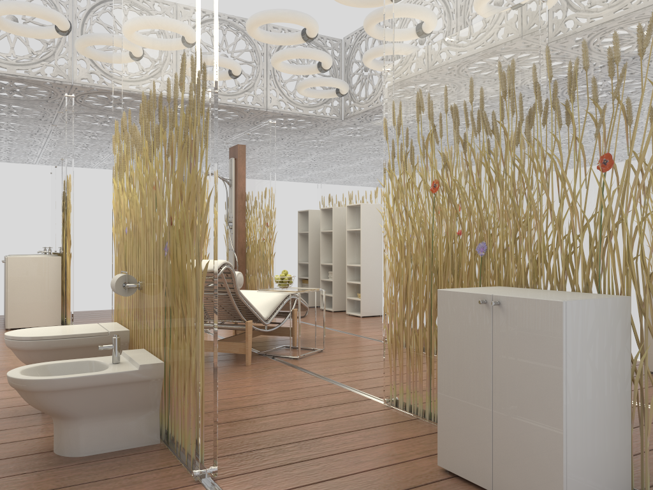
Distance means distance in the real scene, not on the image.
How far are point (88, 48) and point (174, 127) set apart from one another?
14.8 ft

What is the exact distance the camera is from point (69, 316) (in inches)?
247

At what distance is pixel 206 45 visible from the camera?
2280mm

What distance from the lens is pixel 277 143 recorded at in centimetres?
1022

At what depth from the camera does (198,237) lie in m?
2.16

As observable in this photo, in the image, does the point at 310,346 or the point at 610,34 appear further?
the point at 310,346

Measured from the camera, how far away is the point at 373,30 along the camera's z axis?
5.50 m

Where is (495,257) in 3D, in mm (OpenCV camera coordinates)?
(747, 55, 2503)

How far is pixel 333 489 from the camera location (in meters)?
2.09

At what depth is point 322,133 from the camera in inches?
367

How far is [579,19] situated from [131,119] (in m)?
2.33

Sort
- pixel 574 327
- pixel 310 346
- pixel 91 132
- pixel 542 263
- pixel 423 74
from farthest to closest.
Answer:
pixel 91 132 → pixel 310 346 → pixel 423 74 → pixel 542 263 → pixel 574 327

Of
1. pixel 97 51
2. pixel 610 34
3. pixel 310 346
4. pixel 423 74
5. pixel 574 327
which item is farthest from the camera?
pixel 97 51

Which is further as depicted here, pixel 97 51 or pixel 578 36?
pixel 97 51

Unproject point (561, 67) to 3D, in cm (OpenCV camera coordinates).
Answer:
(92, -69, 221)

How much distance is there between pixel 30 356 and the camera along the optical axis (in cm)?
299

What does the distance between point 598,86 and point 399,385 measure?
1.79m

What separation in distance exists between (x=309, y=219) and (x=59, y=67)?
3.83 m

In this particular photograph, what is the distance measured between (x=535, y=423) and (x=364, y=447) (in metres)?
0.91

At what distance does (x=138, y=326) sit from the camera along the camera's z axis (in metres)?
3.03

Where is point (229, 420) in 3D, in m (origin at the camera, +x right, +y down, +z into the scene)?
(-0.50, 0.91, 2.93)

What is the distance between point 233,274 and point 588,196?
2.64 m

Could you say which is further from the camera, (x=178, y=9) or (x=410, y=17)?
(x=410, y=17)
